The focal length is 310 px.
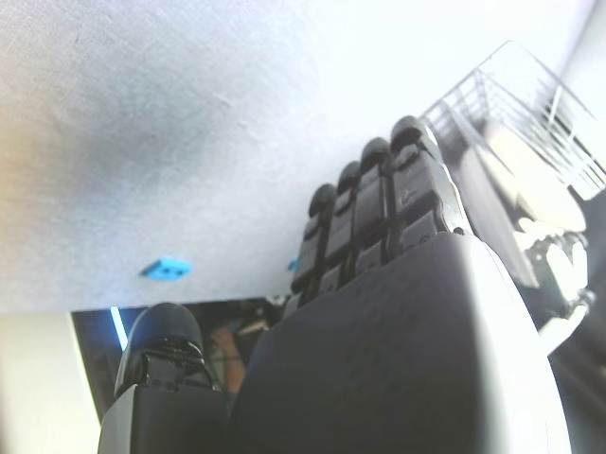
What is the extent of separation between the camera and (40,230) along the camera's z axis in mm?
213

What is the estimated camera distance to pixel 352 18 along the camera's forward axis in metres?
0.195

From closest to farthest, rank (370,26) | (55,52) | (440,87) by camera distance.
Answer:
(55,52) → (370,26) → (440,87)

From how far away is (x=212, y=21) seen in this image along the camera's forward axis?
156mm

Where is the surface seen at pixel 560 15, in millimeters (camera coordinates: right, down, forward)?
(241, -232, 309)

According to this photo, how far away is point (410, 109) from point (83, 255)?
0.329m

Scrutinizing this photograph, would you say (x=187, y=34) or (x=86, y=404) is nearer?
(x=187, y=34)

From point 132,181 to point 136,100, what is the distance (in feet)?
0.216

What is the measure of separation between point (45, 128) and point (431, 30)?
0.262 m

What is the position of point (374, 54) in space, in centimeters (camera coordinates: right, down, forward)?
(3.7, -13.9, 23.0)

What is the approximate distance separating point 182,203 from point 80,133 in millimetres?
101

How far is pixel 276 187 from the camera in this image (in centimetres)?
31.6

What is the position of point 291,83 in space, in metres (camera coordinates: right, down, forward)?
(-0.023, -0.109, 0.214)

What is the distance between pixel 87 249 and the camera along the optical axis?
25.4 centimetres

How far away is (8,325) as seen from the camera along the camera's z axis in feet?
1.536

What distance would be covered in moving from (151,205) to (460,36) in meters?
0.292

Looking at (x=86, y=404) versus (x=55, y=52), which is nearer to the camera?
(x=55, y=52)

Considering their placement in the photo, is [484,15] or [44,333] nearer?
[484,15]

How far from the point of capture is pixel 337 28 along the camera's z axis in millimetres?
196

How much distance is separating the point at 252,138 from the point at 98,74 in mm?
106

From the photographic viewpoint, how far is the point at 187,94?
0.183 metres

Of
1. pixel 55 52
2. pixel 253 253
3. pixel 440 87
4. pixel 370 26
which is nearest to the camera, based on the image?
pixel 55 52

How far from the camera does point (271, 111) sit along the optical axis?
0.226 meters
